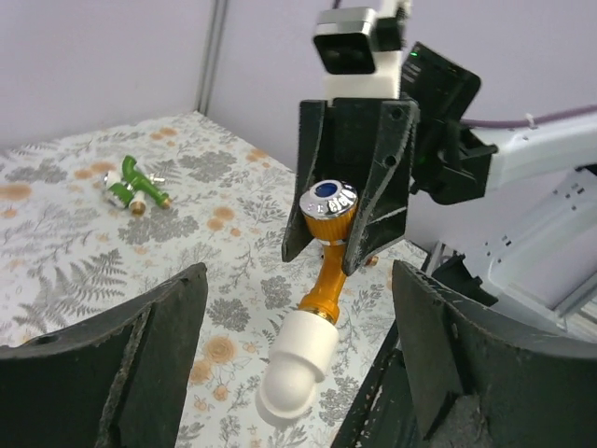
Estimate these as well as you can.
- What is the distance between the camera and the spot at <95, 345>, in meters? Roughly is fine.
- I'd say 0.07 meters.
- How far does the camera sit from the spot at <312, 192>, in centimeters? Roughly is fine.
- The depth is 24 centimeters.
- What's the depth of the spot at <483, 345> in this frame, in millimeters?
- Looks like 74 millimeters.
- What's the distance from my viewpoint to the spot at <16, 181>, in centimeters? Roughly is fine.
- Roughly 58 centimeters.
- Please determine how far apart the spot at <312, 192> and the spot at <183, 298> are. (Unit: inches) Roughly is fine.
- approx 6 inches
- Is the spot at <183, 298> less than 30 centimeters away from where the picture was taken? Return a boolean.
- true
